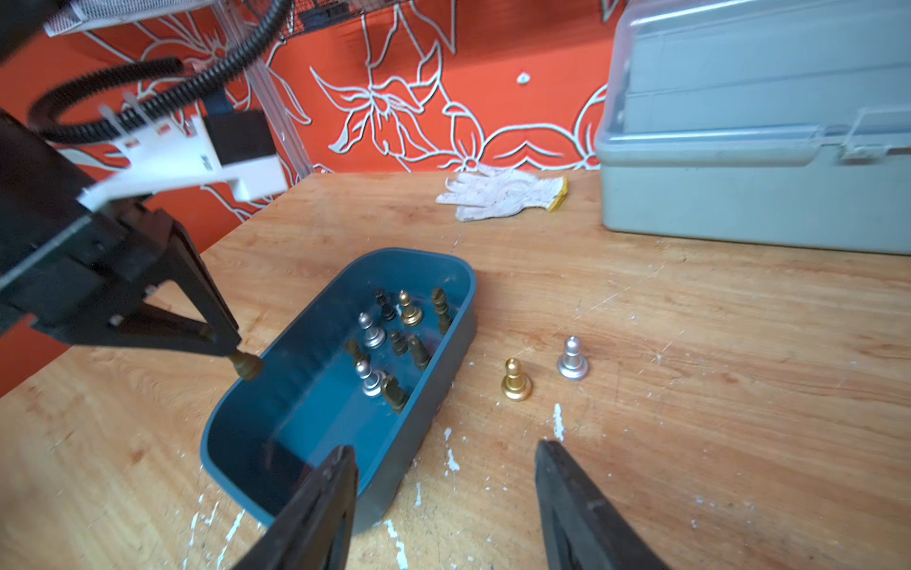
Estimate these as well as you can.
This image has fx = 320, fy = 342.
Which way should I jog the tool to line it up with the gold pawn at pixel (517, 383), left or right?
Right!
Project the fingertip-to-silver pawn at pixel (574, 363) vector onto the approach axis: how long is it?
Approx. 6.0 inches.
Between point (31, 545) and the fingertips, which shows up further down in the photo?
Point (31, 545).
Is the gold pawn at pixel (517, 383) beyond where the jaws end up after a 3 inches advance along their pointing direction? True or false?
true
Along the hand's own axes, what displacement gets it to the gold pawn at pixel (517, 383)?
2.3 inches to the right, 4.2 inches down and 5.6 inches forward.
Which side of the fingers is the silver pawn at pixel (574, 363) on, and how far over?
4.3 inches to the right.
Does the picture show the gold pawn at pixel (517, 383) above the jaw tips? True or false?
True.
